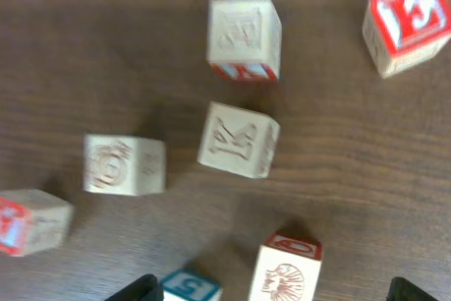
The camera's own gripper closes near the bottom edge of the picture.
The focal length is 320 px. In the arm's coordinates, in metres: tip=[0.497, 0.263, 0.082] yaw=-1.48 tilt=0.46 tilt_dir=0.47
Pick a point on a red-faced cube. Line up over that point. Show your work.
Red-faced cube: at (27, 215)
Where the gripper would land: (296, 244)
Error right in the picture ~ -0.153 m
Error up in the picture ~ 0.011 m
Picture right, in the arm's axes = (cos(yaw), sin(yaw)) = (cos(-1.48), sin(-1.48)) = (0.091, -0.996)
Picture up, in the arm's axes = (-sin(yaw), cos(yaw)) = (0.996, 0.091)
Move = error right * picture right + error up * picture up = -0.153 * (0.091, -0.996) + 0.011 * (0.996, 0.091) = (-0.003, 0.153) m
Goal = tip + move = (0.497, 0.263) + (-0.003, 0.153) = (0.494, 0.416) m
Distance to move = sqrt((-0.003)**2 + 0.153**2) = 0.153 m
Already lined up (within 0.02 m)? 0.153 >= 0.02, so no
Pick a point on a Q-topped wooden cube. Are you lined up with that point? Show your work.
Q-topped wooden cube: at (246, 25)
Where the gripper would land: (296, 244)
Error right in the picture ~ -0.024 m
Error up in the picture ~ 0.108 m
Picture right, in the arm's axes = (cos(yaw), sin(yaw)) = (cos(-1.48), sin(-1.48)) = (0.091, -0.996)
Picture up, in the arm's axes = (-sin(yaw), cos(yaw)) = (0.996, 0.091)
Move = error right * picture right + error up * picture up = -0.024 * (0.091, -0.996) + 0.108 * (0.996, 0.091) = (0.105, 0.034) m
Goal = tip + move = (0.497, 0.263) + (0.105, 0.034) = (0.602, 0.297) m
Distance to move = sqrt(0.105**2 + 0.034**2) = 0.110 m
Lined up (within 0.02 m)? 0.110 >= 0.02, so no
